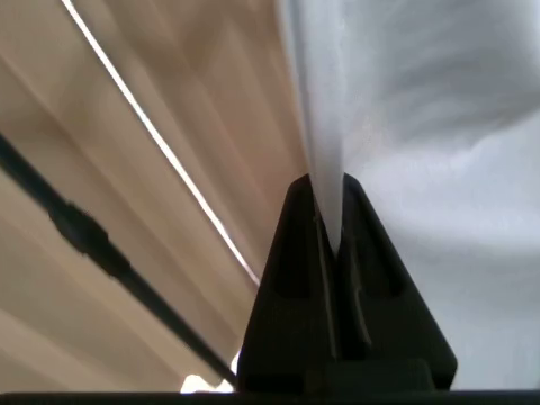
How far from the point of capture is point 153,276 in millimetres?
735

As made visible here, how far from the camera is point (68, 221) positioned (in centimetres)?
36.1

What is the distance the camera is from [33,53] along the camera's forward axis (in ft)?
1.525

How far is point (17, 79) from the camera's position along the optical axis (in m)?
0.474

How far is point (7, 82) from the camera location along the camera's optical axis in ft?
1.556

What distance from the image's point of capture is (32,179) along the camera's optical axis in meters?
0.336

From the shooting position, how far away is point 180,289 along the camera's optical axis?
77.7 cm

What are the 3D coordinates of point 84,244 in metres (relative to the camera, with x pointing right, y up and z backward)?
(-0.185, -0.042, -0.380)

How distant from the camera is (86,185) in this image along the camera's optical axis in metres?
0.581

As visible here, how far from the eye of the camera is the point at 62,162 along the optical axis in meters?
0.552
